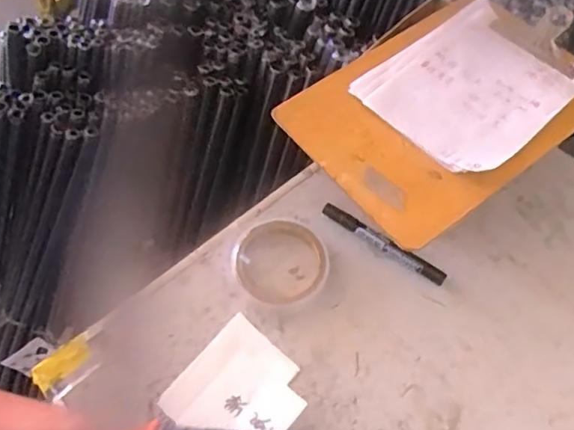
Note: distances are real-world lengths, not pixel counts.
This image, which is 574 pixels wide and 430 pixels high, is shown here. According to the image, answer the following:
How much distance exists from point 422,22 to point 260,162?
39.8 centimetres

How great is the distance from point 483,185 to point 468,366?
0.555 feet

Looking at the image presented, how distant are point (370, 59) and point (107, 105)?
38.2 centimetres

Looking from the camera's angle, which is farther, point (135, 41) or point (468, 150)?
point (135, 41)

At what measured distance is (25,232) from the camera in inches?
35.91

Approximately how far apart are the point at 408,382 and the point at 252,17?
598 millimetres

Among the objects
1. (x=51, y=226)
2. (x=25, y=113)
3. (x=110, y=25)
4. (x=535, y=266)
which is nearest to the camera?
(x=535, y=266)

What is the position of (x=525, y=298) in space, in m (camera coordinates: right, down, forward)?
(0.232, 0.081, 0.564)

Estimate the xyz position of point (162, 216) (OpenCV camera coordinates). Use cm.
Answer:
(-21.6, 0.1, 95.2)

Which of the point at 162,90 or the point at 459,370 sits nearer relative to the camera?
the point at 459,370

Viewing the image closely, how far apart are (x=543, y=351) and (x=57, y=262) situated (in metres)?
0.776

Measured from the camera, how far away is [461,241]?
1.900 feet

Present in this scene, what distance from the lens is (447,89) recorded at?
54.1 cm

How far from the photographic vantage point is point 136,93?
77.1 cm

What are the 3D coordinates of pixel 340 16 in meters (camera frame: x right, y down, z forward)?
(0.082, -0.308, 0.853)

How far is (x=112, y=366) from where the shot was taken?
52.0 cm

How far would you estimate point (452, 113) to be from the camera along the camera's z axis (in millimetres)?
527

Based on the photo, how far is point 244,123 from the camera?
88.3cm

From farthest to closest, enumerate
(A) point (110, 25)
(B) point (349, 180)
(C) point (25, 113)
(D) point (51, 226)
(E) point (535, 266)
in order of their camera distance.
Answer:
(D) point (51, 226), (A) point (110, 25), (C) point (25, 113), (E) point (535, 266), (B) point (349, 180)

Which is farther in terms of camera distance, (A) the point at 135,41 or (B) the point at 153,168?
(B) the point at 153,168

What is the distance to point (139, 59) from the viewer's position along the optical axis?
0.789 m

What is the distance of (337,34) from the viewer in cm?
82.6

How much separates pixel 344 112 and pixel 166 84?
1.166ft
